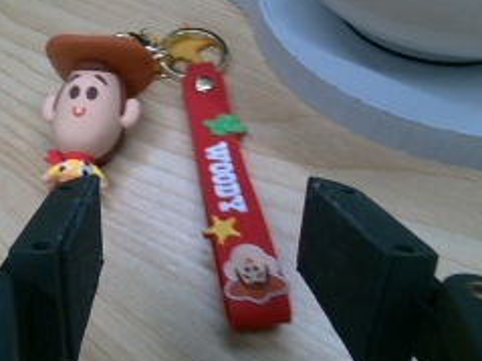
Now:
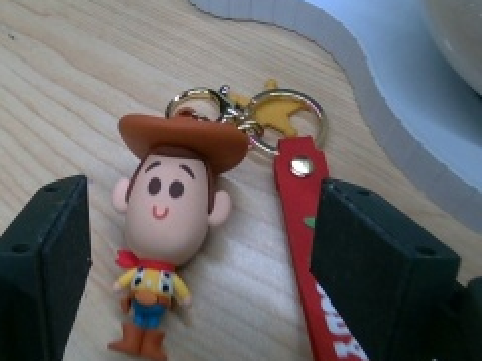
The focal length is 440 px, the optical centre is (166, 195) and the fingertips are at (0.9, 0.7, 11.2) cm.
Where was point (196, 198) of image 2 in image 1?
[109, 100]
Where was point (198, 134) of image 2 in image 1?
[109, 46]
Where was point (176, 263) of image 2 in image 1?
[94, 155]
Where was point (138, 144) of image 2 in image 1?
[62, 62]
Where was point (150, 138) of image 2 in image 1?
[71, 55]
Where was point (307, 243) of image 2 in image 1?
[205, 139]
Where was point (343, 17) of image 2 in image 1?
out of view
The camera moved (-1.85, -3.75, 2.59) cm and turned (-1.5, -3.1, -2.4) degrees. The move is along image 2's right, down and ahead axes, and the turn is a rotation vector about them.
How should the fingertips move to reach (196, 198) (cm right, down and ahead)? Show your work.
In image 1: (109, 100)
Lens distortion: small
With the camera's turn undone = (109, 100) rotated by (1.5, 3.1, 2.4) degrees = (137, 87)
Disparity in y = 87 - 198 = -111 px
Pixels from centre = 87 - 195 = -108 px
Depth = (focal length * move down - pixels from centre * move ahead) / disparity = (440 * (-3.75) - (-108) * 2.59) / (-111) = (-1650 - (-279.72)) / (-111) = -1370.28 / (-111) = 12.3 cm
Right of the camera = (x - centre x) * depth / focal length = (196 - 166) * 12.3 / 440 = 0.8 cm
Down from the camera = (y - centre y) * depth / focal length = (198 - 195) * 12.3 / 440 = 0.1 cm
From the fingertips = (right, down, depth) - fingertips = (0.8, 0.1, 12.3) - (0.9, 0.7, 11.2) = (-0.1, -0.6, 1.1) cm
Between the fingers? maybe
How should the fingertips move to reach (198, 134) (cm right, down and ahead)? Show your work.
In image 1: (109, 46)
Lens distortion: small
With the camera's turn undone = (109, 46) rotated by (1.5, 3.1, 2.4) degrees = (139, 32)
Disparity in y = 32 - 134 = -102 px
Pixels from centre = 32 - 195 = -163 px
Depth = (focal length * move down - pixels from centre * move ahead) / disparity = (440 * (-3.75) - (-163) * 2.59) / (-102) = (-1650 - (-422.17)) / (-102) = -1227.83 / (-102) = 12.0 cm
Right of the camera = (x - centre x) * depth / focal length = (198 - 166) * 12.0 / 440 = 0.9 cm
Down from the camera = (y - centre y) * depth / focal length = (134 - 195) * 12.0 / 440 = -1.7 cm
From the fingertips = (right, down, depth) - fingertips = (0.9, -1.7, 12.0) - (0.9, 0.7, 11.2) = (0.0, -2.4, 0.8) cm
Between the fingers? no
